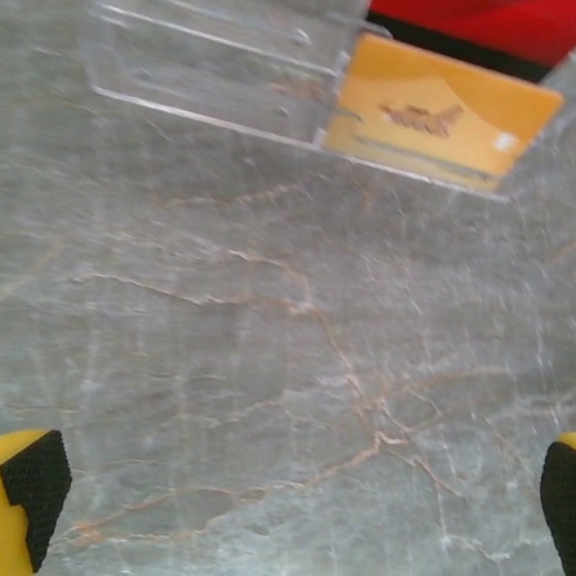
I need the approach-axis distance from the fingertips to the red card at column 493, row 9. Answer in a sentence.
Counting only the direction the gripper points, the red card at column 493, row 9 is ahead of the jaw tips by 14.5 cm.
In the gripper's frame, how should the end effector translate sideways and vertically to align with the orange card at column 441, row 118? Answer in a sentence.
To line the gripper up with the orange card at column 441, row 118 in its own frame, it should move 5.6 cm right and 3.6 cm up.
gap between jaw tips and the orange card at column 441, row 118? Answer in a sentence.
The gap between the jaw tips and the orange card at column 441, row 118 is about 16.5 cm.
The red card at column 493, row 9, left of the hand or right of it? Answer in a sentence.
The lateral correction needed for the red card at column 493, row 9 is to the right.
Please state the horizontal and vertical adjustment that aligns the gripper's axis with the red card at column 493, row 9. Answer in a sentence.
The alignment correction needed for the red card at column 493, row 9 in the gripper frame is 7.0 cm right and 7.7 cm up.
